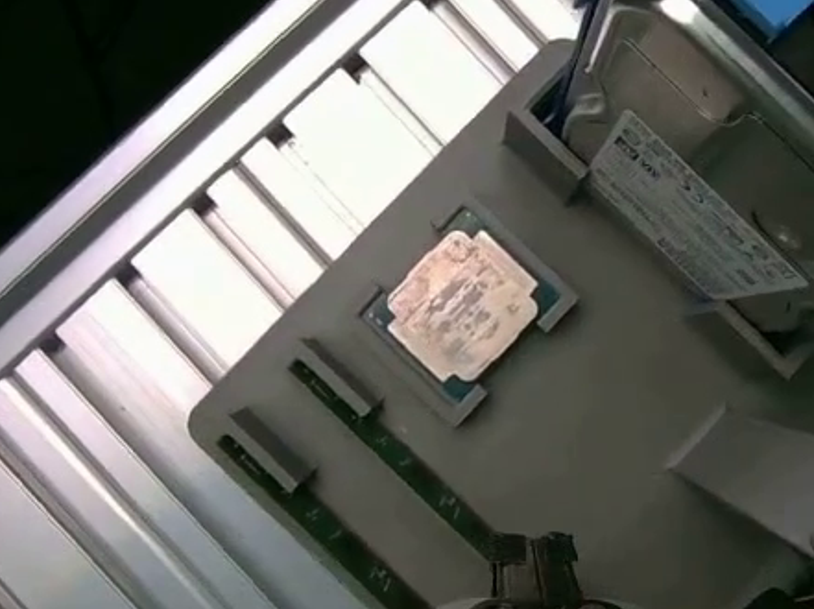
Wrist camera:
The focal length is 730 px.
width of the processor chip? [cm]
approx. 5.0 cm
Checking: how far is the processor chip from my camera right now? [cm]
approx. 25.7 cm
